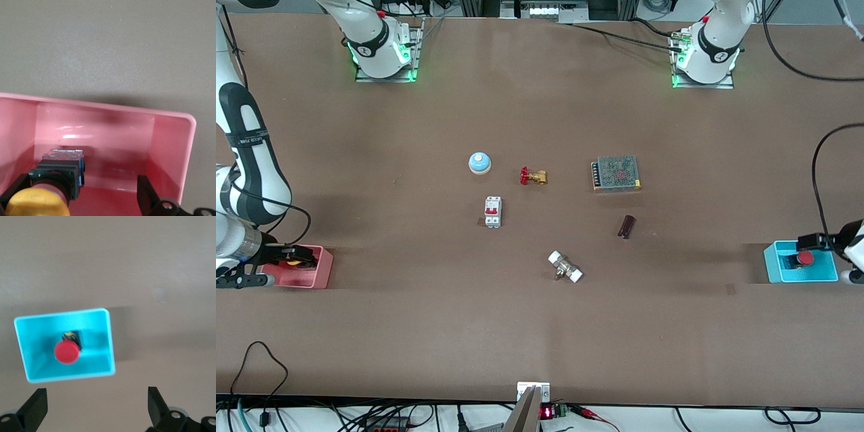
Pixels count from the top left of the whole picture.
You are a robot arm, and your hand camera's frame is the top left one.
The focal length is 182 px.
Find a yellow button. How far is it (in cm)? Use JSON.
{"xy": [40, 209], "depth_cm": 10.3}
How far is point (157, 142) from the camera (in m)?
0.185
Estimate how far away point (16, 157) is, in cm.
16.5
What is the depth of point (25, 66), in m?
0.193
